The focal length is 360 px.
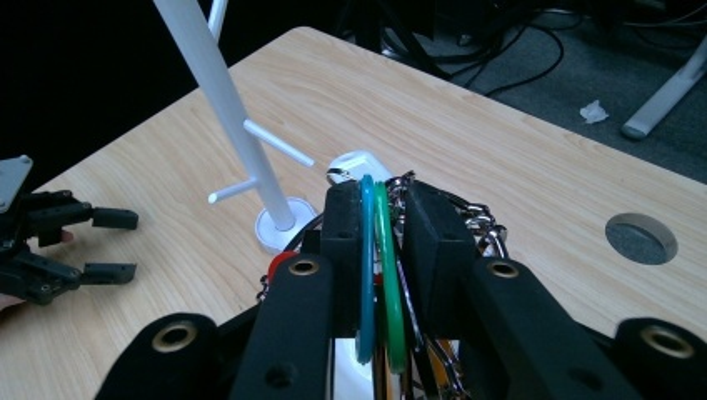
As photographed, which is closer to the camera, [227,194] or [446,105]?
[227,194]

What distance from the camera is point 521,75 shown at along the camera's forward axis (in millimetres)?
1411

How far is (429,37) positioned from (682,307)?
1485 mm

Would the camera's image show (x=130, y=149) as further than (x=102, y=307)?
Yes

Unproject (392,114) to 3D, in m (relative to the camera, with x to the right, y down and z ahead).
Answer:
(0.047, -0.102, 0.431)

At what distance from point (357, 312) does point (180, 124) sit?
481mm

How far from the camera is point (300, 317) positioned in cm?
5.9

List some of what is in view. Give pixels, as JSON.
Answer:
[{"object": "white tag", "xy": [356, 164]}]

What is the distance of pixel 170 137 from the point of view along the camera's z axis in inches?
18.53

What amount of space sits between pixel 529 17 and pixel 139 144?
5.647 ft

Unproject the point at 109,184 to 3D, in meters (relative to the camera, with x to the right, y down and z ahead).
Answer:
(-0.295, -0.019, 0.436)

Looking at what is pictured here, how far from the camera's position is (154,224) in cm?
38.6

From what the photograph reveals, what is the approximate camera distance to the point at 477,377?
68mm

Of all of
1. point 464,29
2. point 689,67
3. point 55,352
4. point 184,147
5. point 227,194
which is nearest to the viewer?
point 227,194

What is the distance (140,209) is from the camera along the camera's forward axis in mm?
402

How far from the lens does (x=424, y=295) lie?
81 millimetres

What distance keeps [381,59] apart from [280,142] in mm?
311

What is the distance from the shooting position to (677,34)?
141.0 cm
